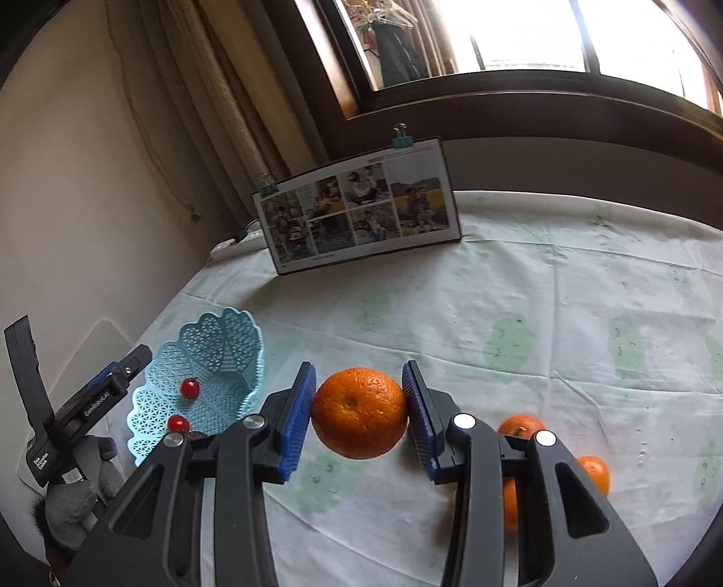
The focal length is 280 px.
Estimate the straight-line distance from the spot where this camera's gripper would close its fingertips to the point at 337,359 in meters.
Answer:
0.151

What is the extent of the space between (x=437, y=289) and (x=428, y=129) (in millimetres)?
538

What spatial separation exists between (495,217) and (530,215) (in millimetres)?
55

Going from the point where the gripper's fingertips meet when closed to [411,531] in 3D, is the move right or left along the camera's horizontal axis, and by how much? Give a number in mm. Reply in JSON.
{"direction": "right", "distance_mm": 34}

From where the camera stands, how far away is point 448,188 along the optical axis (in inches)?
13.04

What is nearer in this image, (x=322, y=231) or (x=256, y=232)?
(x=322, y=231)

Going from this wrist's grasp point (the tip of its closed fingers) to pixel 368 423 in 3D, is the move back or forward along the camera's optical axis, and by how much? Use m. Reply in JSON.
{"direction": "back", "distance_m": 0.036}

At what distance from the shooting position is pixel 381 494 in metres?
0.163

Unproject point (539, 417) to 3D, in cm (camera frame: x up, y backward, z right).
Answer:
(-8.9, -16.2, 13.5)

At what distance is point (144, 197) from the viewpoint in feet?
2.173

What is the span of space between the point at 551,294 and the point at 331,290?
27.0 centimetres

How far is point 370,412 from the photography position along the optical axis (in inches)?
3.74

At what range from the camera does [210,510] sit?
176 millimetres

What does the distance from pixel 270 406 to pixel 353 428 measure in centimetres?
3.1

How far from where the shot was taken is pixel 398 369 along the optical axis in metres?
0.244

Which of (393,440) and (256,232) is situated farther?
(256,232)

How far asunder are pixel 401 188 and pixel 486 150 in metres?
0.403

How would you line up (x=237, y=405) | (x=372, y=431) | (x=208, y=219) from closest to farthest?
1. (x=372, y=431)
2. (x=237, y=405)
3. (x=208, y=219)

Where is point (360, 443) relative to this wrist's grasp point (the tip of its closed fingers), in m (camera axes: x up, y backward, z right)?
(-0.017, 0.036, -0.001)

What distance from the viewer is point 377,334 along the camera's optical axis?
0.931 feet

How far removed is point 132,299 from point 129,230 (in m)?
0.225

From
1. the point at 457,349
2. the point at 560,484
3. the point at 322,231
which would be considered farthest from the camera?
the point at 322,231

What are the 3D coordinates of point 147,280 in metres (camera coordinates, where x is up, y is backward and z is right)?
(0.058, -0.719, -0.695)

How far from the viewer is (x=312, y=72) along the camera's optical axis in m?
0.603

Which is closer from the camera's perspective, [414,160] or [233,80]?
[414,160]

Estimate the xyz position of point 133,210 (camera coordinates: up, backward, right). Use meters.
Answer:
(0.284, -0.640, -0.727)

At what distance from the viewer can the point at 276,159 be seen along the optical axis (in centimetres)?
75.8
